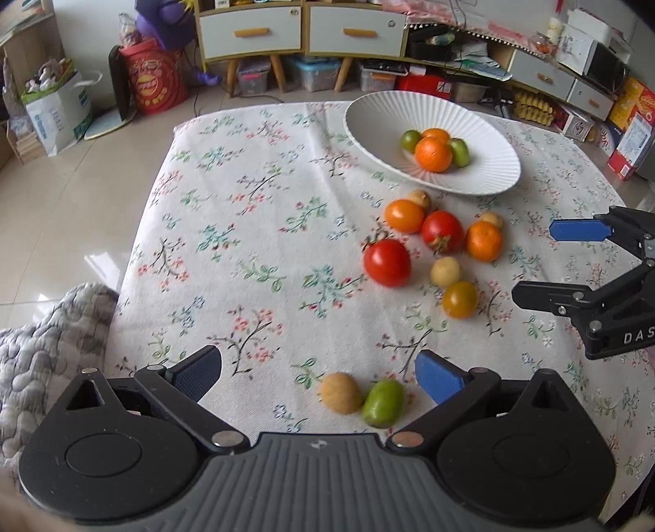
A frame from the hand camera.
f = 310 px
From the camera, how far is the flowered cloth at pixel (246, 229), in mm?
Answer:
262 mm
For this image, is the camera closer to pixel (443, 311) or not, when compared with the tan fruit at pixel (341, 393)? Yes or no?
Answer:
No
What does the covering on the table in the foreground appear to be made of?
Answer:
The table covering appears to be made of woven fabric.
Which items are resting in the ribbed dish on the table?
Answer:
Two orange fruits and two green fruits are resting in the ribbed dish.
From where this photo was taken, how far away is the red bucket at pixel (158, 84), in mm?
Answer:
907 mm
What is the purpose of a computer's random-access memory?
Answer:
Random-access memory temporarily holds the data and instructions that the computer is actively using.
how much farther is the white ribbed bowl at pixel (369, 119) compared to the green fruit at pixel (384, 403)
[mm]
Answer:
149 mm
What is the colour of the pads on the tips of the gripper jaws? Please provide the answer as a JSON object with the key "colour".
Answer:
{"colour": "blue"}
